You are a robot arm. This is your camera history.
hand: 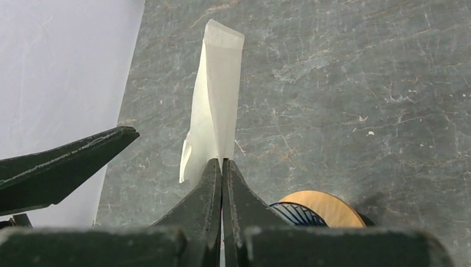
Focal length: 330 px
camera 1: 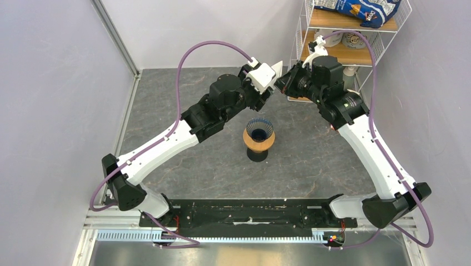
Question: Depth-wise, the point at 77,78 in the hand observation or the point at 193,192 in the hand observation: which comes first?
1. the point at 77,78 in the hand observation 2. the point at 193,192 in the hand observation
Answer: 2.

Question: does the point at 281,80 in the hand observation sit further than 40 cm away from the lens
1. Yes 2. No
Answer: 1.

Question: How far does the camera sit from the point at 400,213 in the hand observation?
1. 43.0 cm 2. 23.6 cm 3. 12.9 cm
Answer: 1.

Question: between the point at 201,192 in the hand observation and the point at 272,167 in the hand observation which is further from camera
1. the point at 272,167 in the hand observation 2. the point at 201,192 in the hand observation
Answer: 1.

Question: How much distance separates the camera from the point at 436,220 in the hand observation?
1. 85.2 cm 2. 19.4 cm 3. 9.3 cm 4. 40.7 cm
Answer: 4.

